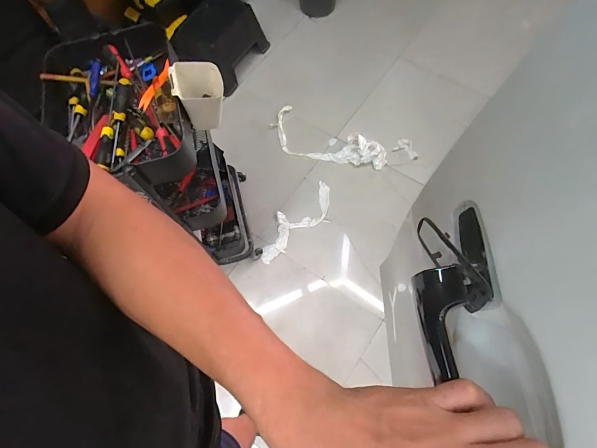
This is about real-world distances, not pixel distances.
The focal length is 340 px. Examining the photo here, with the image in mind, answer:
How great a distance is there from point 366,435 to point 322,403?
31 millimetres

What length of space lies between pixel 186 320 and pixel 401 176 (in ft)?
4.686

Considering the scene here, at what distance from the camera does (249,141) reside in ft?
5.593

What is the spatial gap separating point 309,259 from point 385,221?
1.210ft

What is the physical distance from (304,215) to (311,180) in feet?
0.610

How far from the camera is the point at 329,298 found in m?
1.430

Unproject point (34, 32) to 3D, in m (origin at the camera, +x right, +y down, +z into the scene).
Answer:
(-0.977, -0.709, 1.273)

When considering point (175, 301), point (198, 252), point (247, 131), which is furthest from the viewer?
point (247, 131)

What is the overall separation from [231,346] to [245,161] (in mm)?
1481

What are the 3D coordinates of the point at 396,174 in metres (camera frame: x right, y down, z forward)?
(0.441, -0.221, 1.541)

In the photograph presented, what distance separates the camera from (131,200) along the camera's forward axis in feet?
0.954

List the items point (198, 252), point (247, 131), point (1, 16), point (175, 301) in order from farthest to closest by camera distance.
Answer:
point (247, 131) → point (1, 16) → point (198, 252) → point (175, 301)

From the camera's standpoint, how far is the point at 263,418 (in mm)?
214

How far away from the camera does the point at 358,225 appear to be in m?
1.483

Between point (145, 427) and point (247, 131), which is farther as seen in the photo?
point (247, 131)

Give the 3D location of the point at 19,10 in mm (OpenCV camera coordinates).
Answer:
(-985, -753, 1213)

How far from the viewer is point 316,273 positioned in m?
1.436

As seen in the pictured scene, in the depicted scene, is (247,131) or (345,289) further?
(247,131)

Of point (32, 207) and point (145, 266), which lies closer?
point (32, 207)

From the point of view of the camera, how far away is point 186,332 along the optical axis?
0.245 m

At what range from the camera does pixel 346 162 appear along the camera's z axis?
5.156 feet

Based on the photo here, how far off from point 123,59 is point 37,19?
0.681 meters

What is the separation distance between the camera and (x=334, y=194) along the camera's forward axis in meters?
1.546
